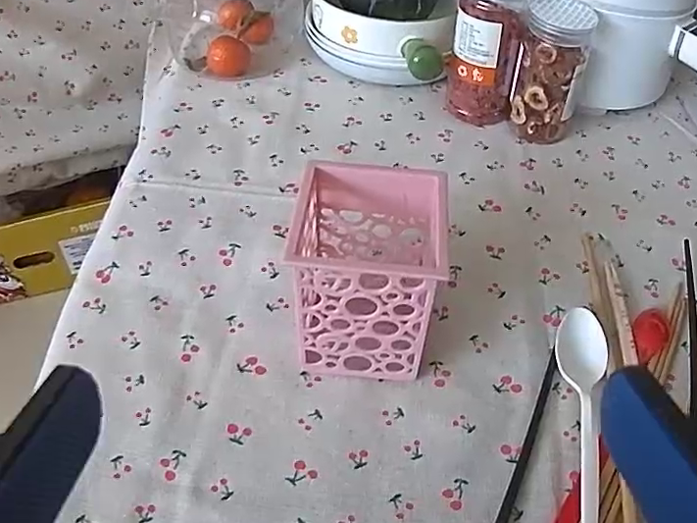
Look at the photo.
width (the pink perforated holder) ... 7.2 centimeters
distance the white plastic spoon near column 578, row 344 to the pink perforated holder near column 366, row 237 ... 15.1 centimeters
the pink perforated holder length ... 11.9 centimeters
